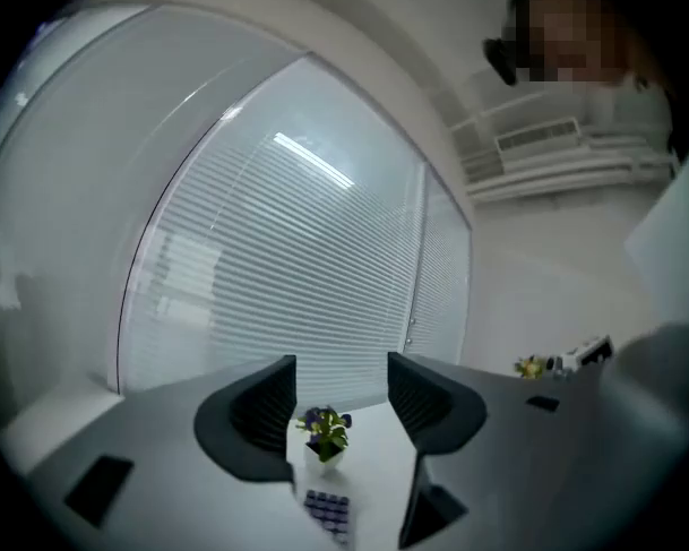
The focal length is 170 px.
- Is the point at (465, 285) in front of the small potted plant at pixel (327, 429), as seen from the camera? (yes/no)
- No.
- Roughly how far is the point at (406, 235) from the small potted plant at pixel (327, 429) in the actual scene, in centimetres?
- About 85.1 centimetres.
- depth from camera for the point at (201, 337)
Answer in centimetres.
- About 34.1 centimetres.
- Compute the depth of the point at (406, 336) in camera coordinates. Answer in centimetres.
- About 82.1 centimetres.
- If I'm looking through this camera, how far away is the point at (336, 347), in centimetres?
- About 57.8 centimetres.
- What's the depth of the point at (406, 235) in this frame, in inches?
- About 33.4 inches.
